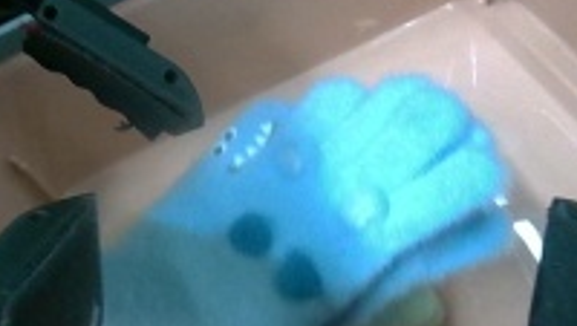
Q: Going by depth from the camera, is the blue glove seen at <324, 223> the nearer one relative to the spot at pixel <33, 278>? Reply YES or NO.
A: NO
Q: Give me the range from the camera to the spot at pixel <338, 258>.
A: 0.174 m.
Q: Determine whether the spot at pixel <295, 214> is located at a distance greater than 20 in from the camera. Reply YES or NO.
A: NO
